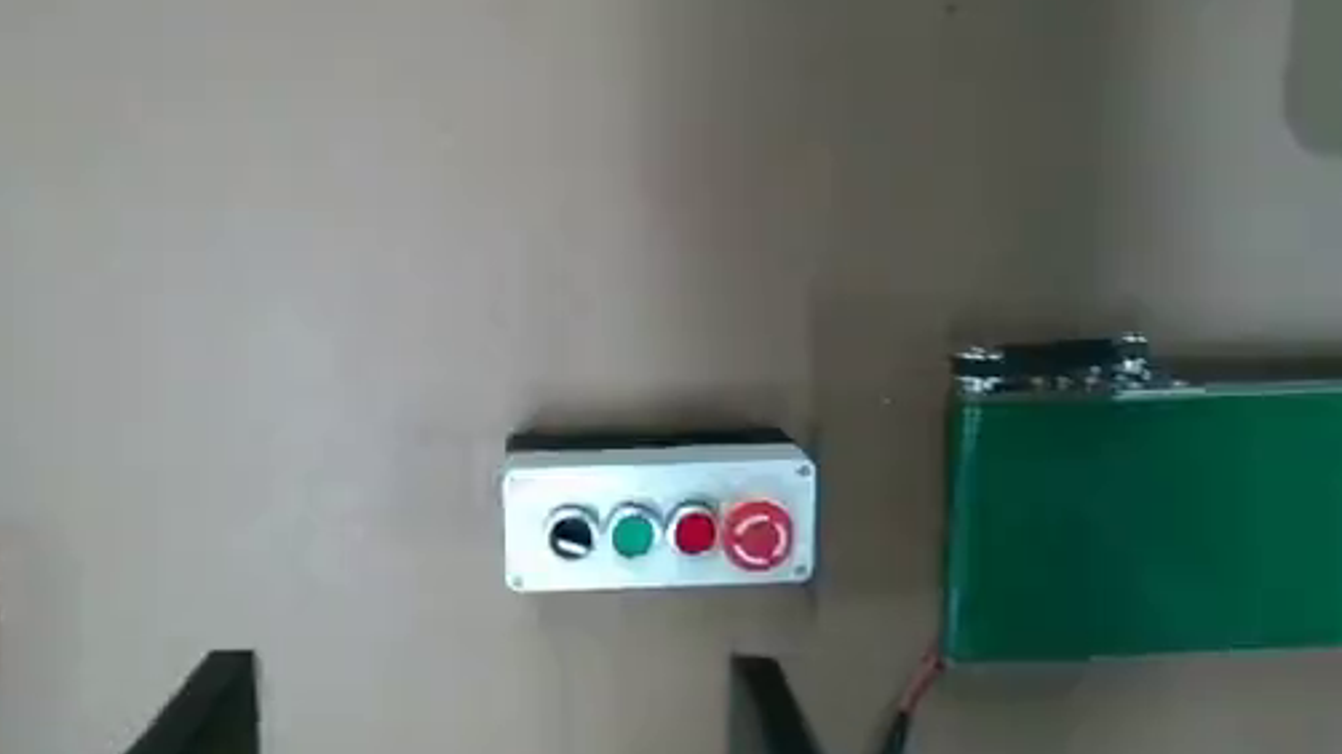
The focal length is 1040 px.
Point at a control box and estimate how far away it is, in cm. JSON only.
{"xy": [656, 512], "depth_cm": 56.3}
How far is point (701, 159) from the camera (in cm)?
59.6
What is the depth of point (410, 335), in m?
0.613
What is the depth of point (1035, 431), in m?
0.566
